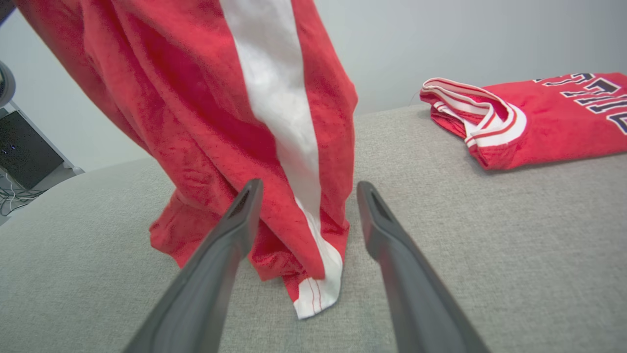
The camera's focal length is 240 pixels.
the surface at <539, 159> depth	21.7cm
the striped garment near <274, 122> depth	12.3cm
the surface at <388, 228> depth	8.1cm
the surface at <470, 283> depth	16.0cm
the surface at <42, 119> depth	82.9cm
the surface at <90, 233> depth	31.2cm
